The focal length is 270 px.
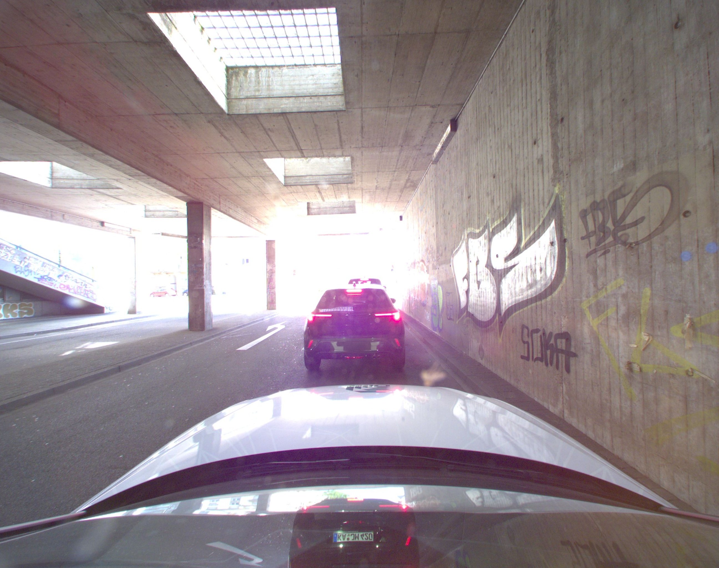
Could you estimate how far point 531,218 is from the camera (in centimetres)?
325

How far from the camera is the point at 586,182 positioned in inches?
96.5

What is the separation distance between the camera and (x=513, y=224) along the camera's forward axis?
3616 millimetres

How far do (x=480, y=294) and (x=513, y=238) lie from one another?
133 centimetres

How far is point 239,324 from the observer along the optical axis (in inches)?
387

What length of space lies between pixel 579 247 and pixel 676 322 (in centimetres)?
99

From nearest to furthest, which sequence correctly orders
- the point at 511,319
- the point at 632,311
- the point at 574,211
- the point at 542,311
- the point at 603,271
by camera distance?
1. the point at 632,311
2. the point at 603,271
3. the point at 574,211
4. the point at 542,311
5. the point at 511,319

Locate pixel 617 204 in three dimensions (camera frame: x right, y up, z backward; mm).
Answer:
(2037, 620, -2164)

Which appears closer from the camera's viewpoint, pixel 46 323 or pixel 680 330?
pixel 680 330

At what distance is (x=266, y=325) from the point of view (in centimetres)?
1021

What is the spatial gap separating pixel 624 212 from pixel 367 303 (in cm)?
325

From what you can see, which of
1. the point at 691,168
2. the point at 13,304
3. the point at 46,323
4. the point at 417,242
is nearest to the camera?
the point at 691,168

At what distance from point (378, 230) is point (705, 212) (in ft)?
50.7

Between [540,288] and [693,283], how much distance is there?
1.45m

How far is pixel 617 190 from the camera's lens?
7.11 ft

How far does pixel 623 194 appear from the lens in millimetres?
2107

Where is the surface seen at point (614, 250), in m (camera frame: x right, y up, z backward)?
(2.03, 0.26, -2.19)

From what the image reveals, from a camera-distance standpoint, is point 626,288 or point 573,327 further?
point 573,327

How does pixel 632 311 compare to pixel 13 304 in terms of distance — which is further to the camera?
pixel 13 304

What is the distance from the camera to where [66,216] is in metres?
12.0

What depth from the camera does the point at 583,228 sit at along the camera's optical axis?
2496 mm

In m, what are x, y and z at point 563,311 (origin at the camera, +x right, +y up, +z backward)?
(2.04, -0.30, -2.76)

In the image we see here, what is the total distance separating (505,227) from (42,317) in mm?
20572
